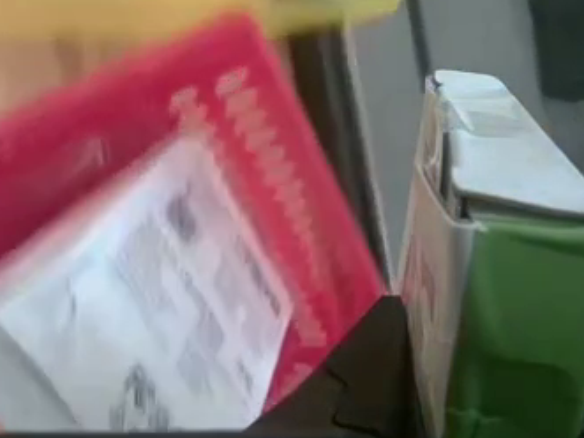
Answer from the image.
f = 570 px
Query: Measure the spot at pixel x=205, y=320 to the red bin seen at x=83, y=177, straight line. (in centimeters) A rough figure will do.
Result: About 5 cm.
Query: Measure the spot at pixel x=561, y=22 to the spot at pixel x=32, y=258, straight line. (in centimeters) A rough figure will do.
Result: About 252 cm.
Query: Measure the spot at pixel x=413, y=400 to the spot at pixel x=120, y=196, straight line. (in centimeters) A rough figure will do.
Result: About 10 cm.
